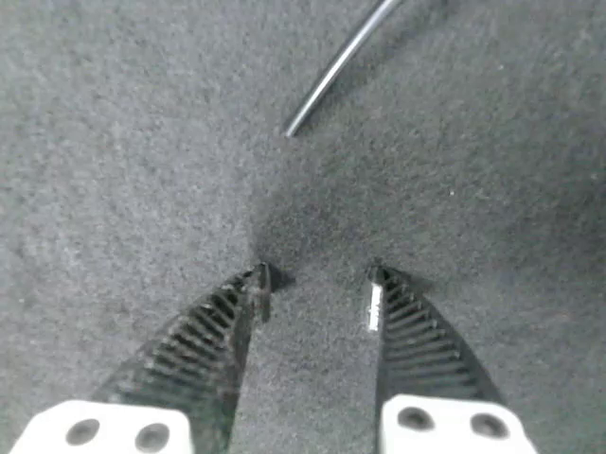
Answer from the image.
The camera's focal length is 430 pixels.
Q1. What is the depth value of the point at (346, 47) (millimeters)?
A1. 92 millimeters.

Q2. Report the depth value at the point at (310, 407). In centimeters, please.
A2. 14.3 centimeters.

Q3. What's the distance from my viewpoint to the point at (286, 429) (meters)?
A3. 0.147 meters.

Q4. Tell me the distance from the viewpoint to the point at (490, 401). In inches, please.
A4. 3.1 inches.

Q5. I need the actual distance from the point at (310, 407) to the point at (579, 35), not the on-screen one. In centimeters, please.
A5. 12.8 centimeters.

